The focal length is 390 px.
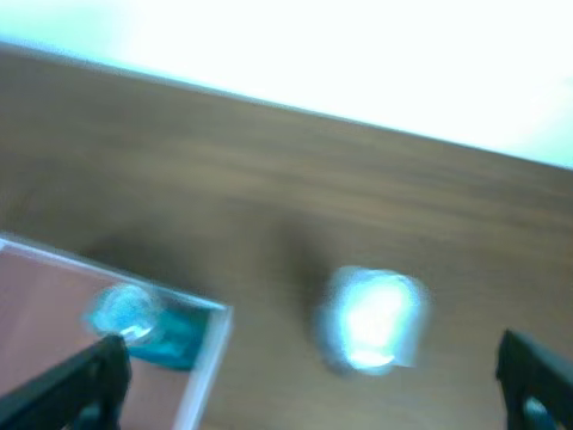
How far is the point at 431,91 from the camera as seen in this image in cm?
46.2

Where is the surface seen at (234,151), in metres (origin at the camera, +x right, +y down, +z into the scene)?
(-0.065, -0.080, 0.491)

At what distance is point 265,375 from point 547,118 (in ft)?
1.505

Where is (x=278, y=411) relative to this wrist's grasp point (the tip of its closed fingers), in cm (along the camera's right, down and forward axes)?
(-1.0, 15.3, 27.4)

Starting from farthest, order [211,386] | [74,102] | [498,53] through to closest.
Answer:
1. [74,102]
2. [498,53]
3. [211,386]

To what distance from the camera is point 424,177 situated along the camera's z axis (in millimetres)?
500

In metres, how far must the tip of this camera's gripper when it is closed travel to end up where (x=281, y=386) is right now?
0.314

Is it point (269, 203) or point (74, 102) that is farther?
point (74, 102)

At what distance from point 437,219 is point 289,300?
21.2 cm

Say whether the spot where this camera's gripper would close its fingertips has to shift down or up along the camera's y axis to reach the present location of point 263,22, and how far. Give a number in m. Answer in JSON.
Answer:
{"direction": "up", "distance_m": 0.238}

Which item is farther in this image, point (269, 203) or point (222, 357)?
point (269, 203)

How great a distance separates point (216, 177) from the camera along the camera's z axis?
47.3 centimetres

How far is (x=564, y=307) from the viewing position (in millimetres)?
438

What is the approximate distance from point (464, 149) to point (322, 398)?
373 mm

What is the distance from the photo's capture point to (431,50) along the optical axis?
1.344ft

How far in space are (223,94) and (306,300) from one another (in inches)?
11.53

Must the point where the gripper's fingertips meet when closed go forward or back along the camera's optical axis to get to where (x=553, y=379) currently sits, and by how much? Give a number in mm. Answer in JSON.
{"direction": "back", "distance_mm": 22}

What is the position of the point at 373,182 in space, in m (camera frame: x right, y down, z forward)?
(0.110, -0.042, 0.489)

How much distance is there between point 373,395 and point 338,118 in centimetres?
34.4

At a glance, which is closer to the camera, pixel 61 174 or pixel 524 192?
pixel 61 174

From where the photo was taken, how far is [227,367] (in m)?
0.383

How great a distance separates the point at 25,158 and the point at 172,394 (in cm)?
32.4

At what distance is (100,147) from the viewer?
477mm

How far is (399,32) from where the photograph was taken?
396 mm

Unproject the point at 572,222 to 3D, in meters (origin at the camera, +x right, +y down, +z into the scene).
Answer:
(0.374, 0.010, 0.490)

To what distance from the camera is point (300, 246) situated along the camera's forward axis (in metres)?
0.444

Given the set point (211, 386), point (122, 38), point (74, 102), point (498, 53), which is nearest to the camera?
point (211, 386)
